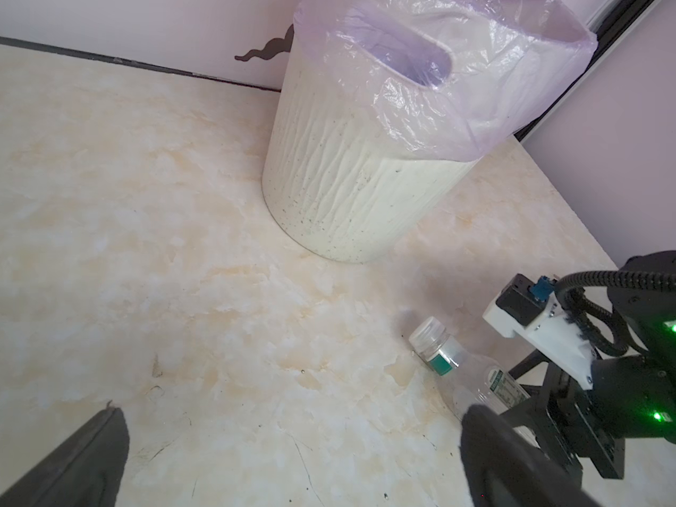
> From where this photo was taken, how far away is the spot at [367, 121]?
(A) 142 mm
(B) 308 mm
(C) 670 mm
B
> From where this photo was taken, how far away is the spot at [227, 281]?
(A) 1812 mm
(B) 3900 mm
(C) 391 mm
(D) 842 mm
C
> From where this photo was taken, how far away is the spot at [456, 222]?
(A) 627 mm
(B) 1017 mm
A
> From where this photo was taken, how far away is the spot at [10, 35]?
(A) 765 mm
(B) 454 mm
B
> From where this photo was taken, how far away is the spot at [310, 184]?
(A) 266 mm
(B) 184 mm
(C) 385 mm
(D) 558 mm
C
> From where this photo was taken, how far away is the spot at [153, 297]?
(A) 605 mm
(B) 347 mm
B
